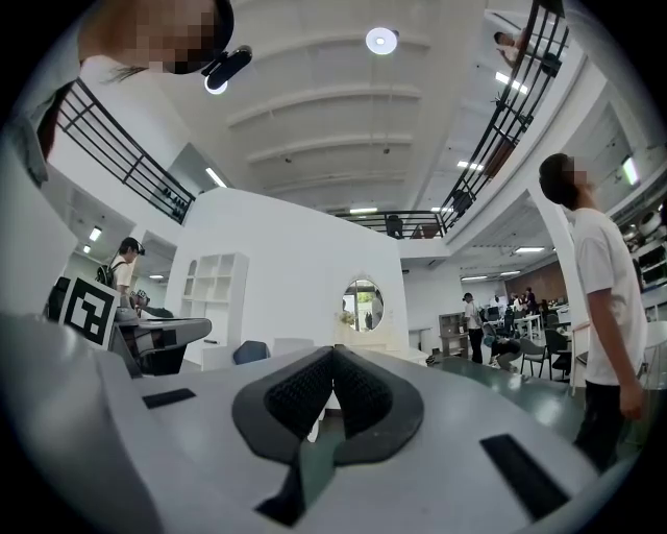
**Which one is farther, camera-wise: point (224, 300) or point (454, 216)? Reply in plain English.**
Point (454, 216) is the farther one.

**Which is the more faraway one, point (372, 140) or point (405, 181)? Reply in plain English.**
I'd go with point (405, 181).

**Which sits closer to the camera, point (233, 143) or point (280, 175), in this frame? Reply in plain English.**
point (233, 143)

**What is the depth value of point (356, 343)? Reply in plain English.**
The depth is 1.49 metres.

